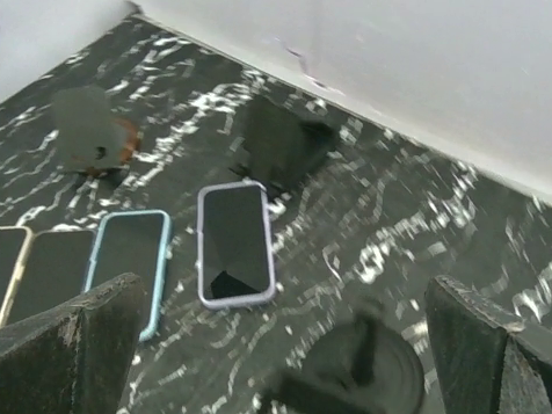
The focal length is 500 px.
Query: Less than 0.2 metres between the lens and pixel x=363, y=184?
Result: No.
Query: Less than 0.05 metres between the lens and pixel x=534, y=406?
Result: No.
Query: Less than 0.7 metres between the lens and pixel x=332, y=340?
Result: Yes.
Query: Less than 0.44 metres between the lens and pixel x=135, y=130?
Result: No.
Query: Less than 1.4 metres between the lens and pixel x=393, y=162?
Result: Yes.
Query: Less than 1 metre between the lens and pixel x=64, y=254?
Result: Yes.
